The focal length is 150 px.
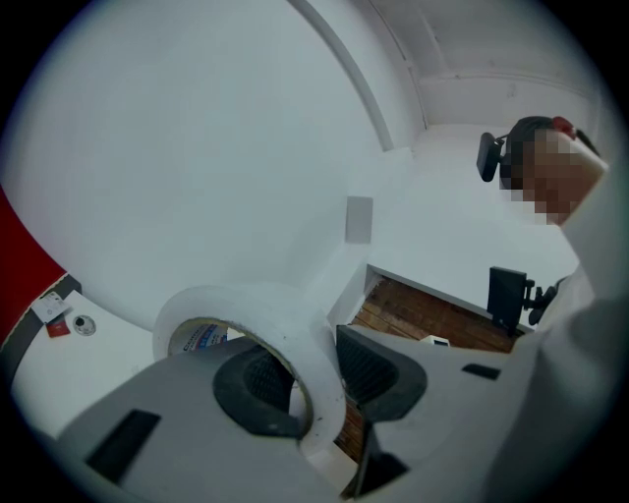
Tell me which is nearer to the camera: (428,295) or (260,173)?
(260,173)

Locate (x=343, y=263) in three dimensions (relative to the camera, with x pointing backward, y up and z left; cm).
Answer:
(-75.3, -5.4, -14.2)

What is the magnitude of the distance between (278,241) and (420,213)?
751 millimetres

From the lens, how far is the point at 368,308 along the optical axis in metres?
0.760

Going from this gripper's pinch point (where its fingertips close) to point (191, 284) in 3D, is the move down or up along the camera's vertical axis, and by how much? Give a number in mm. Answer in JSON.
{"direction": "down", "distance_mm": 50}

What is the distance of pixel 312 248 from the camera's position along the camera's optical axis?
2.271ft

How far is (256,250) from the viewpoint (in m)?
0.525

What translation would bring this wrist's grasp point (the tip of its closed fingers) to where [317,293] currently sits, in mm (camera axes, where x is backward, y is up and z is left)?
(-627, -150, -2)

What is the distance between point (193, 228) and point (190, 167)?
7.17 inches

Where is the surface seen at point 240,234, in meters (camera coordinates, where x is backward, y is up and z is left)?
(-0.474, 0.066, 0.259)

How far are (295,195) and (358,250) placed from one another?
1.359 feet

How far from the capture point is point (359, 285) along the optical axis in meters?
0.747

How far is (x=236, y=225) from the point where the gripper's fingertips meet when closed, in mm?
467

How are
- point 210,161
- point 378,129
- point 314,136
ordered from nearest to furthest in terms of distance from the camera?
1. point 210,161
2. point 314,136
3. point 378,129

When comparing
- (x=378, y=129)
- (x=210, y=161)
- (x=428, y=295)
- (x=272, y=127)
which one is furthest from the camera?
(x=378, y=129)

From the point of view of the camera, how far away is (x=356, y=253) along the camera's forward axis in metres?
0.743

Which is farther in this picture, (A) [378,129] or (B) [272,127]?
(A) [378,129]

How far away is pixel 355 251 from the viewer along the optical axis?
0.755 metres

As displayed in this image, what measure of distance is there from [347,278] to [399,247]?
1.004ft

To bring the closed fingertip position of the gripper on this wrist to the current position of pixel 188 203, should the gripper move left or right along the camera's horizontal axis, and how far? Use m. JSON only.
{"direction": "left", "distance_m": 0.384}

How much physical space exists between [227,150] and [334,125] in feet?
1.658

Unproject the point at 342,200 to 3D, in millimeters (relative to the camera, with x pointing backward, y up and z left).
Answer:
(-732, 271, -137)

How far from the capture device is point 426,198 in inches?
28.47

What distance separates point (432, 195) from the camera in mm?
709

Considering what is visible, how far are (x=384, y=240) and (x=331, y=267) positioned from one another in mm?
322

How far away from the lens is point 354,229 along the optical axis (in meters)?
0.766
